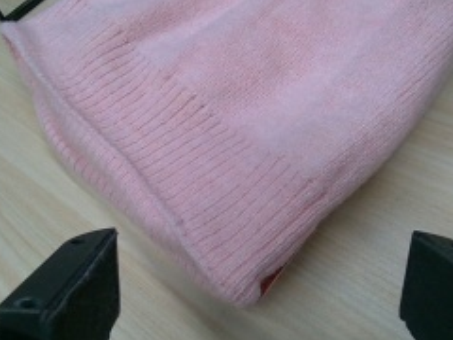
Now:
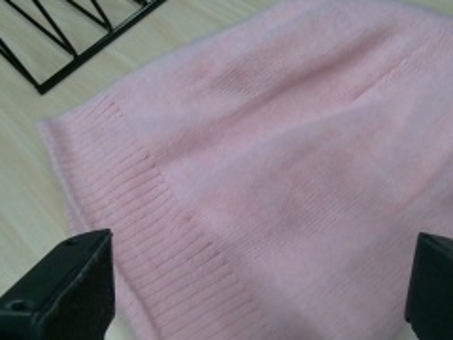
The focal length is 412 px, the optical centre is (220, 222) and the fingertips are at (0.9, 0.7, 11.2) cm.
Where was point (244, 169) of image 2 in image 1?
[222, 21]
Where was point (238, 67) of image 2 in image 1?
out of view
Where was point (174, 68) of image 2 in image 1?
out of view
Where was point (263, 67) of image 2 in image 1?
out of view
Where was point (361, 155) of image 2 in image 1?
out of view
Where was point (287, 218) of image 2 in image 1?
[273, 61]
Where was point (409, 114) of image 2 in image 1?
out of view
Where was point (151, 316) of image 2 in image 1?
[138, 168]
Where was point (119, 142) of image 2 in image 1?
[90, 24]
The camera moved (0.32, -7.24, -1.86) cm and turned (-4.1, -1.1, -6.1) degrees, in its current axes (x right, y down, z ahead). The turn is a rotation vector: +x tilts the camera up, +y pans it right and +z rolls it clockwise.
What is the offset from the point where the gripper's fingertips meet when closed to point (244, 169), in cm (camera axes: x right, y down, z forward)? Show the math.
In image 1: (222, 21)
Lens distortion: small
Corrected for the turn = (222, 21) rotated by (4.1, 1.1, 6.1) degrees = (254, -15)
Parallax in y = -15 - 169 = -184 px
Pixels from centre = -15 - 222 = -237 px
Depth = (focal length * move down - pixels from centre * move ahead) / parallax = (412 * (-7.24) - (-237) * (-1.86)) / (-184) = (-2982.88 - 440.82) / (-184) = -3423.7 / (-184) = 18.6 cm
Right of the camera = (x - centre x) * depth / focal length = (244 - 220) * 18.6 / 412 = 1.1 cm
Down from the camera = (y - centre y) * depth / focal length = (169 - 222) * 18.6 / 412 = -2.4 cm
From the fingertips = (right, down, depth) - fingertips = (1.1, -2.4, 18.6) - (0.9, 0.7, 11.2) = (0.2, -3.1, 7.4) cm
Would the fingertips close on that exact spot? no
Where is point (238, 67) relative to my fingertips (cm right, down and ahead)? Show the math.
In image 1: out of view, so can't triangulate
Depth: about 20.2 cm
Right of the camera = (x - centre x) * depth / focal length = (238 - 220) * 20.2 / 412 = 0.9 cm
Down from the camera = (y - centre y) * depth / focal length = (67 - 222) * 20.2 / 412 = -7.6 cm
From the fingertips = (right, down, depth) - fingertips = (0.9, -7.6, 20.2) - (0.9, 0.7, 11.2) = (0.0, -8.3, 9.0) cm
Would the fingertips close on that exact spot? no
